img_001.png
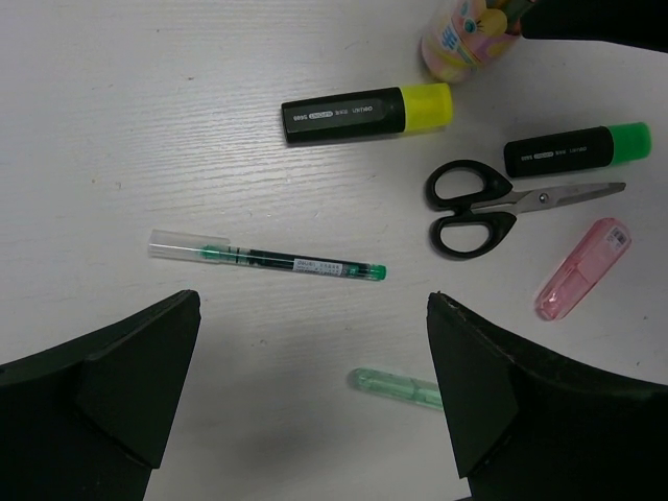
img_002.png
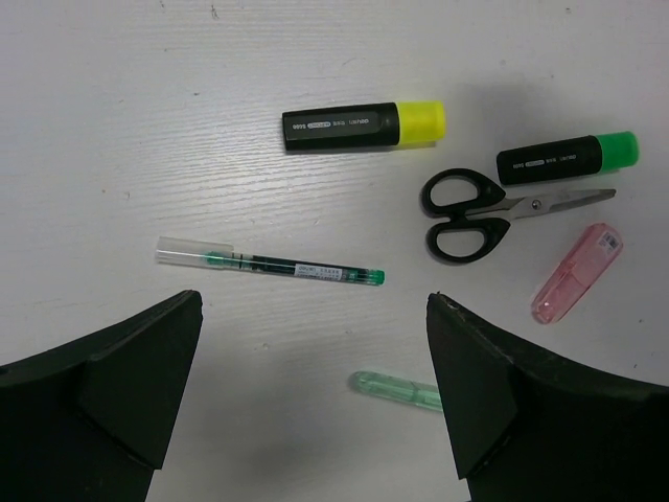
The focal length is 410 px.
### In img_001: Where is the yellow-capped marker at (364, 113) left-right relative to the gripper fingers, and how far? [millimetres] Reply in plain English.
The lateral offset of the yellow-capped marker at (364, 113) from the gripper fingertips is 27 millimeters right.

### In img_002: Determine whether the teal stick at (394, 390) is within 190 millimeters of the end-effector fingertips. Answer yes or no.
Yes.

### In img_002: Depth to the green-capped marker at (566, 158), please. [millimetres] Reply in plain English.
From the lens, the green-capped marker at (566, 158) is about 285 millimeters away.

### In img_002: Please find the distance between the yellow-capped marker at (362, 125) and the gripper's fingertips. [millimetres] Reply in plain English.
The yellow-capped marker at (362, 125) is located 148 millimeters from the end effector's fingertips.

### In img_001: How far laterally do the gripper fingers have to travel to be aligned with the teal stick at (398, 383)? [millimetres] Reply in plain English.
For the fingers to line up with the teal stick at (398, 383), the hand should shift 50 millimeters right.

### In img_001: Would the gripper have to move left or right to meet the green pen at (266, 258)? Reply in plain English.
To reach the green pen at (266, 258), the hand has to go left.

